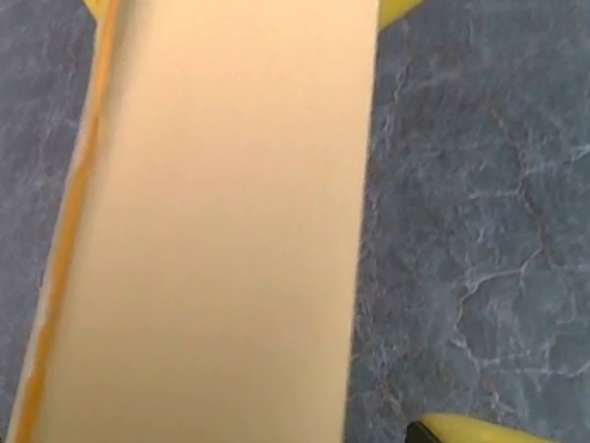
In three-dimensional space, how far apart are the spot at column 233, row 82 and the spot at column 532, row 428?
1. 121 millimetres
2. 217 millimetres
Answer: 1. 121 millimetres
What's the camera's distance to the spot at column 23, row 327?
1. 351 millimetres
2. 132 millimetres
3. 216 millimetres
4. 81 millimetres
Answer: 3. 216 millimetres
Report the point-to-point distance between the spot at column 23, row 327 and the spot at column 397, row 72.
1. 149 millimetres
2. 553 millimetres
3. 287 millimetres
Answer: 1. 149 millimetres
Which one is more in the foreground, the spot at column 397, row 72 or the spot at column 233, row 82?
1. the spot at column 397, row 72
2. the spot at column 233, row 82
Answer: 2. the spot at column 233, row 82
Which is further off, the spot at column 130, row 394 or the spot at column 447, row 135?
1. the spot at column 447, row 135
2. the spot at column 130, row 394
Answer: 1. the spot at column 447, row 135
